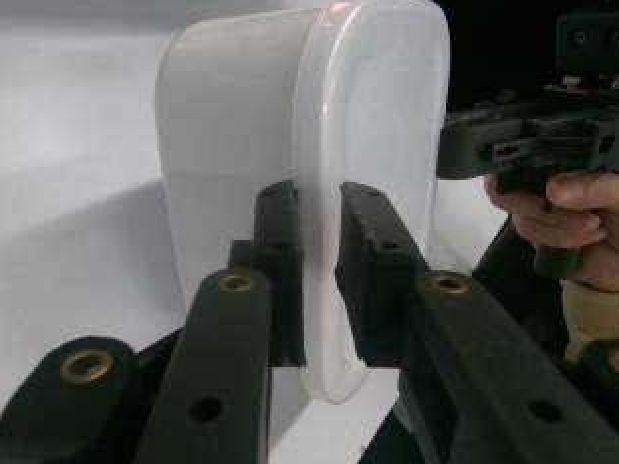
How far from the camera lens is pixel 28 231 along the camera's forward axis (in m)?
0.149

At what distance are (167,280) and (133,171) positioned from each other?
0.052 meters

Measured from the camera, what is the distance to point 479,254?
17.11 inches

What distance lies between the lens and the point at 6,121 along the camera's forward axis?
158mm

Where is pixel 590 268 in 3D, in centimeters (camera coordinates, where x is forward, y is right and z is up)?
(26.7, 16.9, -2.2)

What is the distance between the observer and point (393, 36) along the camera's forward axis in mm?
147

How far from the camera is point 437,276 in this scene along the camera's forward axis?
0.079 metres

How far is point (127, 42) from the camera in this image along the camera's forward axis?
8.55 inches

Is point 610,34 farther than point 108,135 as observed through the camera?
Yes

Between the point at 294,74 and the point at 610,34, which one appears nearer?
the point at 294,74

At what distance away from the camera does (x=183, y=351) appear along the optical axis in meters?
0.060

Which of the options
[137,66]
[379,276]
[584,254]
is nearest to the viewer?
[379,276]

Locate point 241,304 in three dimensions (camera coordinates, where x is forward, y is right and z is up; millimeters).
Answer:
(71, -11, -12)

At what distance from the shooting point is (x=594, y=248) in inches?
10.30

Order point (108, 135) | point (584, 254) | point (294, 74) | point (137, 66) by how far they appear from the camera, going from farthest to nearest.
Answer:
point (584, 254)
point (137, 66)
point (108, 135)
point (294, 74)

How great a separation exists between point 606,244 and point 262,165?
0.744 ft

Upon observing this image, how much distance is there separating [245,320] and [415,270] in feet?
0.114

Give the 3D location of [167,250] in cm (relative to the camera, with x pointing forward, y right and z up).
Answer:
(18.7, -6.3, -0.8)

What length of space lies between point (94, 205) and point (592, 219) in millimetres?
247

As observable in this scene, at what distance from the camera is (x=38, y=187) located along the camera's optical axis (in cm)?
15.7

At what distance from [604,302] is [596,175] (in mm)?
108

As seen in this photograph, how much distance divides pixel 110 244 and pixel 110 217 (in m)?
0.012

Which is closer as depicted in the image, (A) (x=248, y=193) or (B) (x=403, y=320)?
(B) (x=403, y=320)
